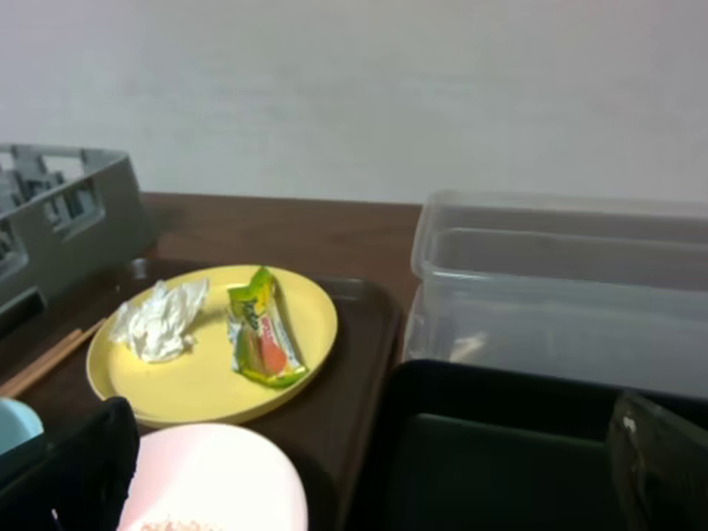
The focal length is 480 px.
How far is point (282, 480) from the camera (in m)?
0.23
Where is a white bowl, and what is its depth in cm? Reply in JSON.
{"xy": [213, 480], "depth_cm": 25.0}
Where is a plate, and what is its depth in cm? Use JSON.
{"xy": [192, 385], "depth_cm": 34.1}
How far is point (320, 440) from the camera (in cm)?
30.0
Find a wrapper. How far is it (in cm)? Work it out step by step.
Position in the image: (261, 332)
Edge pixels: (232, 341), (285, 323)
Size in the image = √((285 − 232)² + (341 − 323)²) = 56 px
Real size ≈ 4.3 cm
Distance = focal length × real size / size in the image = 480 × 4.3 / 56 = 36.9 cm
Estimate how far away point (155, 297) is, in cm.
38.2
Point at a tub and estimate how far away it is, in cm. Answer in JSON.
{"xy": [633, 297], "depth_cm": 35.5}
